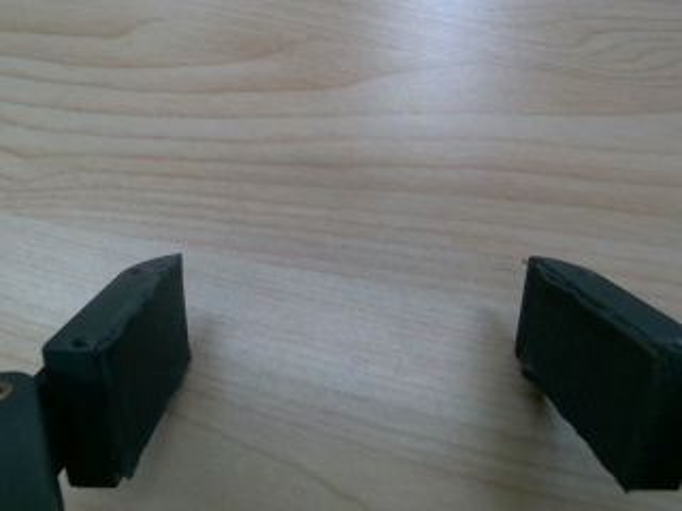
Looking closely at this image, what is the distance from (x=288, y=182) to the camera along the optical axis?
0.412 ft

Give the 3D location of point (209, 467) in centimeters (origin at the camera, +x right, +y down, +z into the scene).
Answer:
(-2.6, 4.2, 9.0)

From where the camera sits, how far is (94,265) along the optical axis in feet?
0.362

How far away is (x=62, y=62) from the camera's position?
145mm

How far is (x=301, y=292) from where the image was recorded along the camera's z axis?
0.109 metres

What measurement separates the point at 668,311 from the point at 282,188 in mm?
99

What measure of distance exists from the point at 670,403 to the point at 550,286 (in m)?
0.025

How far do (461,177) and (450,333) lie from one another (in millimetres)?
46

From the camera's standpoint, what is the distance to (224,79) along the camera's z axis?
0.145 meters

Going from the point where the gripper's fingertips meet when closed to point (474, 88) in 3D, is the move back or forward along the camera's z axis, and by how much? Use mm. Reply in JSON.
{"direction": "forward", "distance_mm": 34}

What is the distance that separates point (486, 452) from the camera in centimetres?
9.5

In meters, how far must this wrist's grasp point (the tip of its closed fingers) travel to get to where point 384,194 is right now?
0.027

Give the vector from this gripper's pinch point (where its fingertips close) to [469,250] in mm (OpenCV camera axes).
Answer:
(30, -8, 5)

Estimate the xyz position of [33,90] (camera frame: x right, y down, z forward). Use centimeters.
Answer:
(-9.7, -5.2, 13.9)

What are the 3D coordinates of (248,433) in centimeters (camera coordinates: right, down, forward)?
(-1.9, 3.6, 9.4)

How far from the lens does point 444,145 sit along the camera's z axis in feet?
0.441

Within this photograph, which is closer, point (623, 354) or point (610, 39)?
point (623, 354)

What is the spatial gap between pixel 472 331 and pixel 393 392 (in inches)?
0.93

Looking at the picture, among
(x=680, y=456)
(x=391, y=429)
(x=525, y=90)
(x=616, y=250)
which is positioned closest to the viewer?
(x=680, y=456)

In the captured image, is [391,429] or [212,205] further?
[212,205]

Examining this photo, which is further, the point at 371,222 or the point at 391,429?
the point at 371,222

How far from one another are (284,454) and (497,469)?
4.2 centimetres

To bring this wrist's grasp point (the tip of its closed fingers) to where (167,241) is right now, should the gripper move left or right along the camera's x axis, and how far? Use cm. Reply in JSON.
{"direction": "left", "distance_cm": 4.6}

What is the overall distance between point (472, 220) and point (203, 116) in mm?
83

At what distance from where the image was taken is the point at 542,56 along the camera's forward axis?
6.11 inches

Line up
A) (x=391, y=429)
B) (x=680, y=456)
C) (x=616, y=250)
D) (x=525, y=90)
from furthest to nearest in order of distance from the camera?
(x=525, y=90), (x=616, y=250), (x=391, y=429), (x=680, y=456)

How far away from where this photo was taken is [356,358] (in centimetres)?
10.3
